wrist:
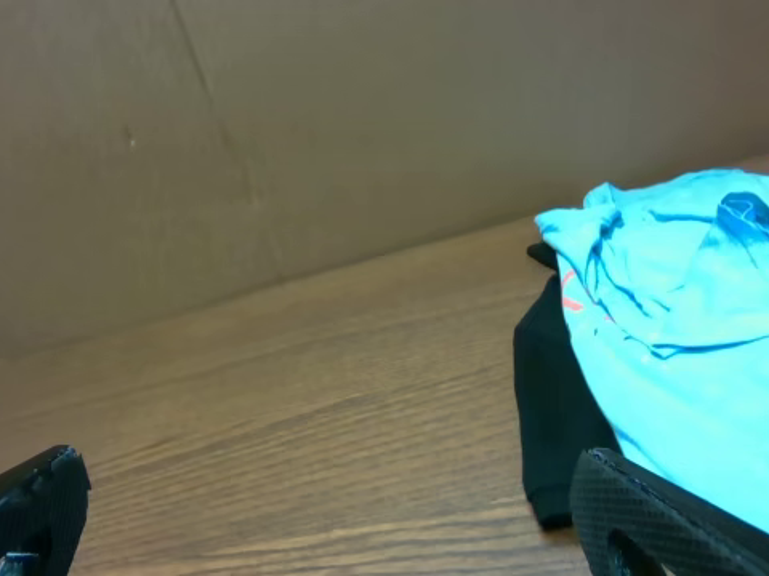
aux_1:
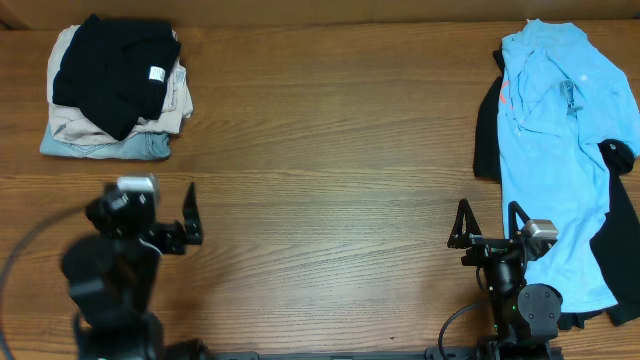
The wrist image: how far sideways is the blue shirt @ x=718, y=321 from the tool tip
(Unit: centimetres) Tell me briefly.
Looks like 25.1 cm to the right.
